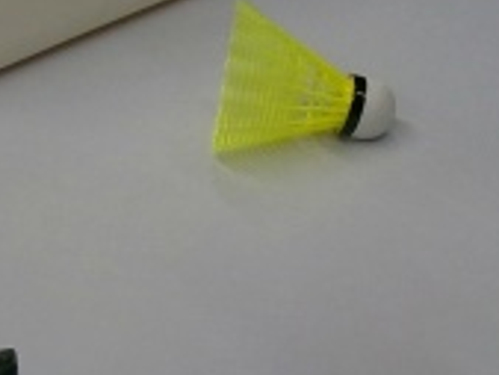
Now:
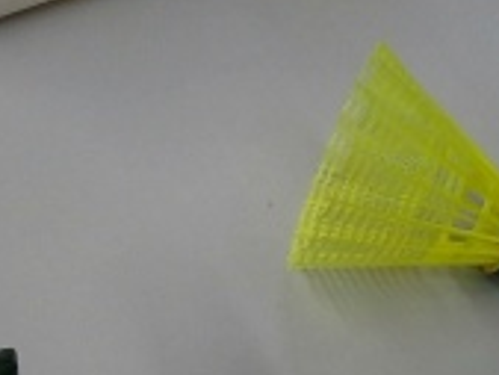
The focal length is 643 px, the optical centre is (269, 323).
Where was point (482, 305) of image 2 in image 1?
[343, 157]
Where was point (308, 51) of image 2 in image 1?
[190, 65]
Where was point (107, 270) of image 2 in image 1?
[85, 190]
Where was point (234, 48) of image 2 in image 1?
[139, 72]
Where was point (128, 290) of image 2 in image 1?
[103, 197]
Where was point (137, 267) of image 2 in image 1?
[106, 185]
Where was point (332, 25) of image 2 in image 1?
[202, 50]
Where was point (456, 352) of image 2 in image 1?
[335, 180]
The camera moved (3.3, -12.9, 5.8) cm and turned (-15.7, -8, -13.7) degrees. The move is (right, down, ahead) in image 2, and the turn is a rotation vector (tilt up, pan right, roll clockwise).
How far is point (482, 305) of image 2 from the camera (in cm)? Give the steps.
In image 1: (343, 157)
Lens distortion: small
Without the rotation = (343, 157) rotated by (15.7, 8, 13.7) degrees = (517, -20)
Parallax in y = -20 - 305 = -325 px
Pixels from centre = -20 - 323 = -343 px
Depth = (focal length * move down - pixels from centre * move ahead) / parallax = (643 * (-12.9) - (-343) * 5.8) / (-325) = (-8294.7 - (-1989.4)) / (-325) = -6305.3 / (-325) = 19.4 cm
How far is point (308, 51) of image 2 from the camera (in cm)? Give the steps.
In image 1: (190, 65)
Lens distortion: small
Without the rotation = (190, 65) rotated by (15.7, 8, 13.7) degrees = (372, -172)
Parallax in y = -172 - 51 = -223 px
Pixels from centre = -172 - 323 = -495 px
Depth = (focal length * move down - pixels from centre * move ahead) / parallax = (643 * (-12.9) - (-495) * 5.8) / (-223) = (-8294.7 - (-2871)) / (-223) = -5423.7 / (-223) = 24.3 cm
